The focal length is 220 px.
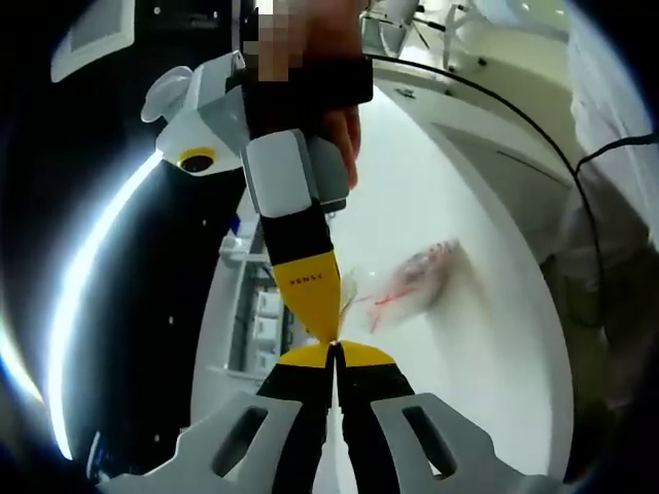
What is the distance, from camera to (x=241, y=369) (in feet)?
7.477

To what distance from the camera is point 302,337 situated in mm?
2866

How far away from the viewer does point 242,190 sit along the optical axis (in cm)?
460.4

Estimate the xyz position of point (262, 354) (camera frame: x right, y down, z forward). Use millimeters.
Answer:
(-830, 1250, 2225)

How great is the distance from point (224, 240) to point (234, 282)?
0.727 m

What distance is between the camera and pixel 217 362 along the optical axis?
2452mm

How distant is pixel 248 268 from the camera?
118.31 inches

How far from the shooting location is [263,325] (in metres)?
2.272

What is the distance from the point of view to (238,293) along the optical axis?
2.587 metres

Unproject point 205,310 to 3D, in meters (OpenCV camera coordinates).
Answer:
(-2.024, 1.003, 2.927)

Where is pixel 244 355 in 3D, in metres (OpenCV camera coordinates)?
(-1.181, 1.443, 2.474)

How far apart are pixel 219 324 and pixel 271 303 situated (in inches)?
44.71

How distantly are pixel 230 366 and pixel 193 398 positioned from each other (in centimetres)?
109.5

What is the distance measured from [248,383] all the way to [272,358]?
0.721m

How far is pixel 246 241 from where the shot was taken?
3.122 metres

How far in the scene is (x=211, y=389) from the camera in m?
2.168

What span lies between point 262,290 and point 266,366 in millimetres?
1322
